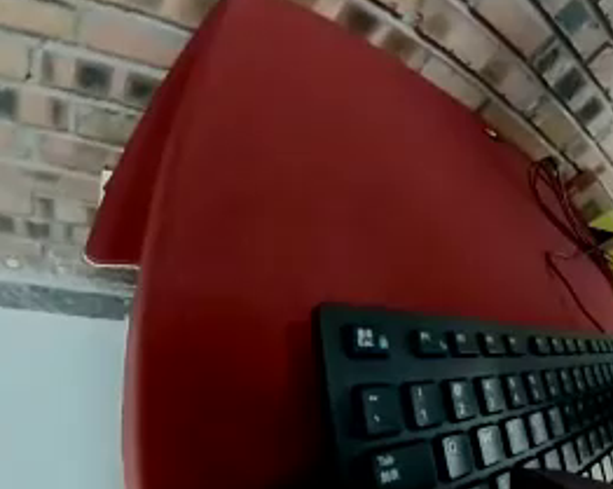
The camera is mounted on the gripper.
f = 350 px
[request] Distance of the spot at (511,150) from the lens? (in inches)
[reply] About 18.9 inches from the camera.
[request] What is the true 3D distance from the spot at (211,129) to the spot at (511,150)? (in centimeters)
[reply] approx 46.8 centimeters
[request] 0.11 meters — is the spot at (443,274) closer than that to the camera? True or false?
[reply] false
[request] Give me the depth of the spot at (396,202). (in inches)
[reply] It's roughly 8.7 inches from the lens.
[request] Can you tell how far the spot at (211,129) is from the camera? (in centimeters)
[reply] About 18.3 centimeters from the camera.
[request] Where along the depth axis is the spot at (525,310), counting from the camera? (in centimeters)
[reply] 22.4 centimeters, roughly.
